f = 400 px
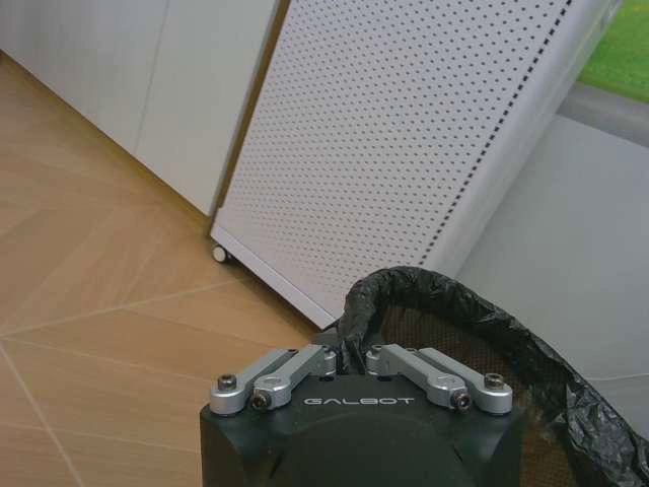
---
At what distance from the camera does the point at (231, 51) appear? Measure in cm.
99 centimeters.
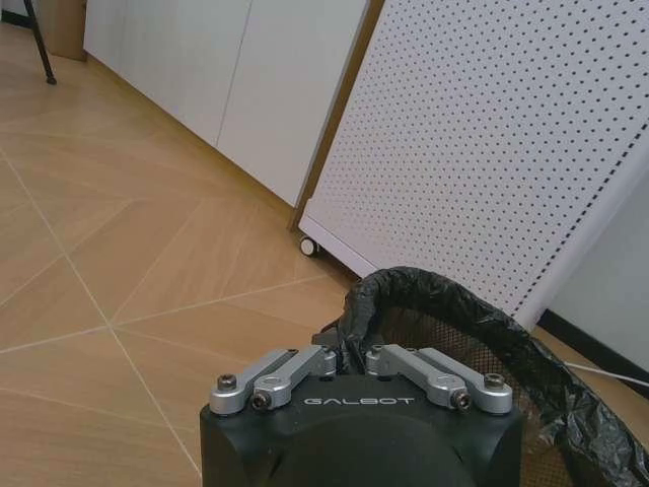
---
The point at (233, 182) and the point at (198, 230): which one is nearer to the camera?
The point at (198, 230).
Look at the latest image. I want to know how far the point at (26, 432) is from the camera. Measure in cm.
44 centimeters.
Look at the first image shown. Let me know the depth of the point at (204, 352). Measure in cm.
77 centimeters.
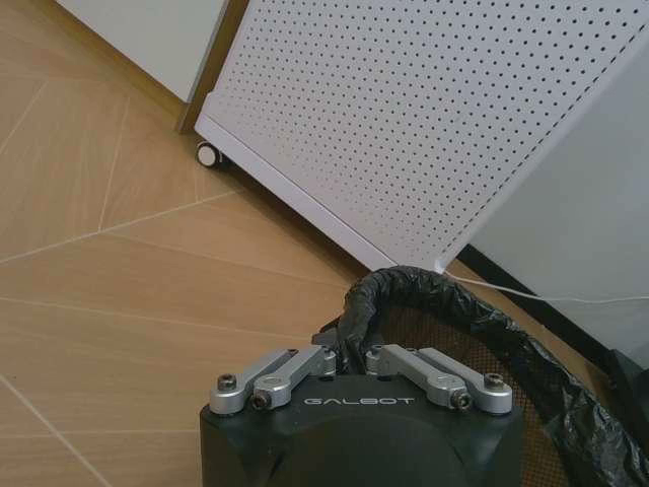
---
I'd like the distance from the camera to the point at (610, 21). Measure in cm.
51 centimeters.
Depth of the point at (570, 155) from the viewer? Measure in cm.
101 centimeters.
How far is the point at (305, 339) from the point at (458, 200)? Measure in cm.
33 centimeters.
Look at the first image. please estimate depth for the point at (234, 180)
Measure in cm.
100 centimeters.
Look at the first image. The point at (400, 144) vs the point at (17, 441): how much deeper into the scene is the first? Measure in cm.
24 centimeters.
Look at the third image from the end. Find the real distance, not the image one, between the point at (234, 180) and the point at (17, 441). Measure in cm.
67 centimeters.
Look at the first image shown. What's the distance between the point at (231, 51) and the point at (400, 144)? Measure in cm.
54 centimeters.
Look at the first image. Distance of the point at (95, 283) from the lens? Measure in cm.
82 centimeters.
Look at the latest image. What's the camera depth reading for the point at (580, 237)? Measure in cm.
105 centimeters.
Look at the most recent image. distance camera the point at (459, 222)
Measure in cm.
66 centimeters.
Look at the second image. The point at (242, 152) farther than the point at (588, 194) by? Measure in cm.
57 centimeters.
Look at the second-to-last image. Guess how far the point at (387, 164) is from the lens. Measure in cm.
84 centimeters.
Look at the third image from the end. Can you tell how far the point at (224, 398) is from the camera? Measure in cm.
15 centimeters.
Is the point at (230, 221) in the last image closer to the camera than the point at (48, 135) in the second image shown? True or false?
True.
